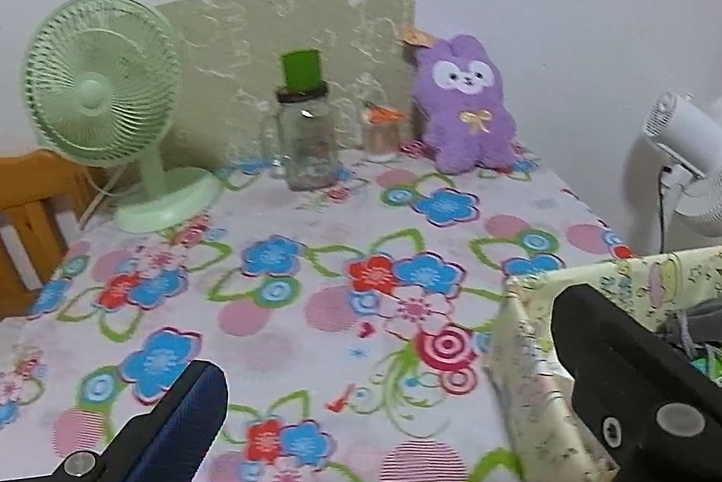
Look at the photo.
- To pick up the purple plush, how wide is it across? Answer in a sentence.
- My estimate is 116 mm.
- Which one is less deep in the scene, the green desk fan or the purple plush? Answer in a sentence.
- The green desk fan is closer to the camera.
